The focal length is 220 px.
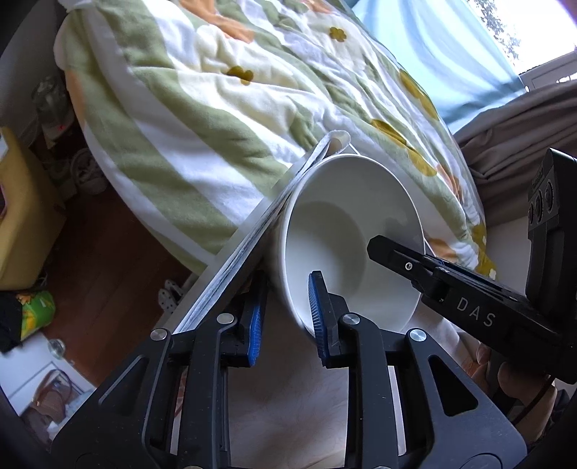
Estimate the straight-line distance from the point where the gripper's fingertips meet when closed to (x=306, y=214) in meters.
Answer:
0.046

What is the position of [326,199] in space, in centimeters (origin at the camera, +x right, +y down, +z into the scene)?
(2.6, -1.5, 15.2)

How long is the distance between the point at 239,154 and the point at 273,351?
29.2 centimetres

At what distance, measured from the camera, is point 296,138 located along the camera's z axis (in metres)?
0.395

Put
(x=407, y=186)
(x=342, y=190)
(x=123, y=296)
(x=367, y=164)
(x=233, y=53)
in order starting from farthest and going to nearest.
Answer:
(x=123, y=296) > (x=407, y=186) > (x=233, y=53) > (x=342, y=190) > (x=367, y=164)

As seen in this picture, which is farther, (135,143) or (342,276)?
(135,143)

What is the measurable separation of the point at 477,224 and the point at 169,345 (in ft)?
3.741

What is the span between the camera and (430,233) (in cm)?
54.3

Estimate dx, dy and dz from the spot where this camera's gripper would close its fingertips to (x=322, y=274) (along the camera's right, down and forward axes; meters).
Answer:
(0.025, 0.004, 0.026)

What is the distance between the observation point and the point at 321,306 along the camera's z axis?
0.086 metres

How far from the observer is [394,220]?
0.464 feet

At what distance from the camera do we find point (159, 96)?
0.249 metres

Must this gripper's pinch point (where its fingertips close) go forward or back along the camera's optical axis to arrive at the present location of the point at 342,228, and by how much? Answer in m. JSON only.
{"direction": "forward", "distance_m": 0.033}

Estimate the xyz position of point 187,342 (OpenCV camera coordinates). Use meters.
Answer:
(-0.037, 0.045, 0.067)

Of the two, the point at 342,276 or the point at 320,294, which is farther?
the point at 342,276

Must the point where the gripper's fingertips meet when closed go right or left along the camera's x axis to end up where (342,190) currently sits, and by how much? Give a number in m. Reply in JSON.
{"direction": "right", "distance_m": 0.036}

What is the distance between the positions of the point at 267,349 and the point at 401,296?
0.314ft

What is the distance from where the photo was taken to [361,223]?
15.9cm

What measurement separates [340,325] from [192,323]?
64mm

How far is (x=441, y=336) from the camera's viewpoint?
22.1cm

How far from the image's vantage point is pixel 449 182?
2.162 feet

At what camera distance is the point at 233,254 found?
0.309ft

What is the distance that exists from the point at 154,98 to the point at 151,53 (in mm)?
80

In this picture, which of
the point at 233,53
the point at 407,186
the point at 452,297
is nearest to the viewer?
the point at 452,297

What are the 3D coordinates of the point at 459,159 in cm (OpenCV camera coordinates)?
(80.0, -28.4, 78.3)

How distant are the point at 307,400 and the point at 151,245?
0.743m

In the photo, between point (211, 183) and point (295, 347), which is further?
point (211, 183)
